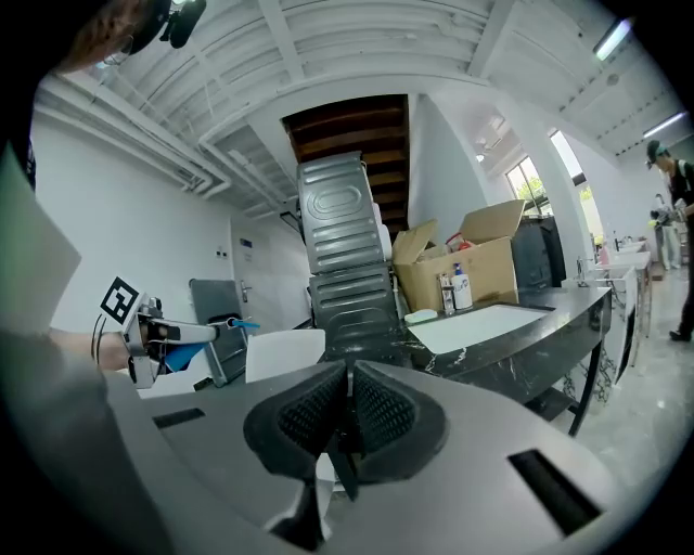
- the surface at <326, 260> or the surface at <292, 310> in front: the surface at <326, 260>
- depth at the surface at <332, 262>: 1.05 m
- deeper of the surface at <329, 206> and the surface at <316, 346>: the surface at <329, 206>
- the surface at <257, 304> vs the surface at <482, 355> nearer: the surface at <482, 355>
- line length the surface at <257, 304> to the surface at <332, 262>: 2.16 m
